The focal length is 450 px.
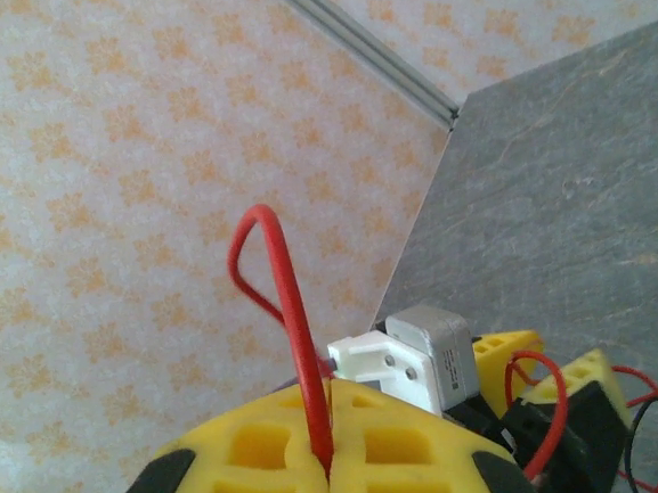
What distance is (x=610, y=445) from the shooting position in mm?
215

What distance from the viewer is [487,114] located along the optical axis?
715 millimetres

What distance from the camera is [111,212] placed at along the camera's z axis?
24.44 inches

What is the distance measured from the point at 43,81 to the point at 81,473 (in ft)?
1.737

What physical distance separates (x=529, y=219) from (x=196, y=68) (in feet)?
1.702

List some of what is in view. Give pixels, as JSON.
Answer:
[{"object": "red cable", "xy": [287, 295]}]

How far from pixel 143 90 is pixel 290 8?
0.919 feet

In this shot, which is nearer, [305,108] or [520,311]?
[520,311]

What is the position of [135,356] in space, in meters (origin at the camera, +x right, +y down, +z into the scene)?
(-0.276, 0.158, 0.639)

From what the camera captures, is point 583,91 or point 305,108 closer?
point 583,91

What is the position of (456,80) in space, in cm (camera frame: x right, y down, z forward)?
(22.5, -29.4, 77.4)

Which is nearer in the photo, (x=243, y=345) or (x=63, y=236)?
(x=63, y=236)

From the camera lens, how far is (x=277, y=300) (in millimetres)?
731

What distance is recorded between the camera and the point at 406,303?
26.27 inches

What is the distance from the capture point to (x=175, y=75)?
25.66 inches

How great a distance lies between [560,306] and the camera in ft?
1.481

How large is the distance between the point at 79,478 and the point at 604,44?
906mm

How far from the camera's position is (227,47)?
68.4 centimetres
